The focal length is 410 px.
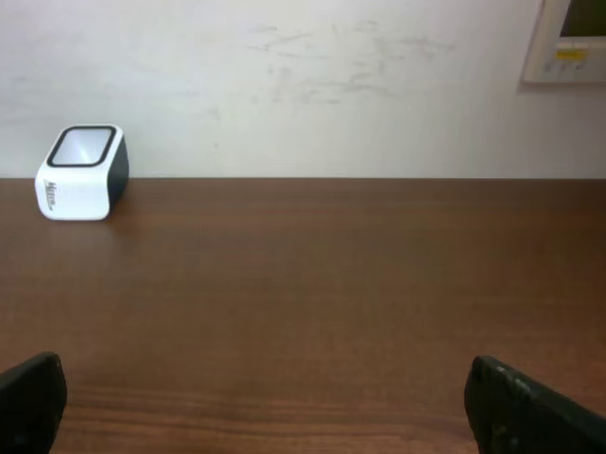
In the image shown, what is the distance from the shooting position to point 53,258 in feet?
1.374

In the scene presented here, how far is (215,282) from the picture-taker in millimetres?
396

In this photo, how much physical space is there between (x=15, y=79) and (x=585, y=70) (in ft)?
2.520

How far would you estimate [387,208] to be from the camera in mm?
550

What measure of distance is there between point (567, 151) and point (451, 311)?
1.323 feet

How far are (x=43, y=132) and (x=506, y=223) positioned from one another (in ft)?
2.136

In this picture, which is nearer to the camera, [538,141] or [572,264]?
[572,264]

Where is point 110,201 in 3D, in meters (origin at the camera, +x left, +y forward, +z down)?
(0.241, 0.492, -0.032)

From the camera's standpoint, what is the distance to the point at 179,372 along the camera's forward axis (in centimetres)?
30.0

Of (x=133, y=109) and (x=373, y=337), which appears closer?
(x=373, y=337)

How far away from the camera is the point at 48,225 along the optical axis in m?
0.480

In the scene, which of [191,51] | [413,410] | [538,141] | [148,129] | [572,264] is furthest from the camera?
[538,141]

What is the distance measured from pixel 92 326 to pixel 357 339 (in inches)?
8.80

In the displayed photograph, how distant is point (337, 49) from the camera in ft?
1.784

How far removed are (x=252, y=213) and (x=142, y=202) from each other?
15.4 cm

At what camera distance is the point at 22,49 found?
0.518 metres

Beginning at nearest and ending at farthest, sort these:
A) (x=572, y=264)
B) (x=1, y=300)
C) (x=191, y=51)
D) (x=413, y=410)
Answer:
(x=413, y=410) < (x=1, y=300) < (x=572, y=264) < (x=191, y=51)

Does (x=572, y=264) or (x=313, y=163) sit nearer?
(x=572, y=264)

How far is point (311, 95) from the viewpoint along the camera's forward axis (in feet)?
1.873

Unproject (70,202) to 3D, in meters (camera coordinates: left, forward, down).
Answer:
(0.287, 0.479, -0.030)

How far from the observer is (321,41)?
537mm

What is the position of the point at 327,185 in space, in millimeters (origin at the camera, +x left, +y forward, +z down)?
(-33, 606, -61)

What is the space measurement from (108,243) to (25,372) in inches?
16.16
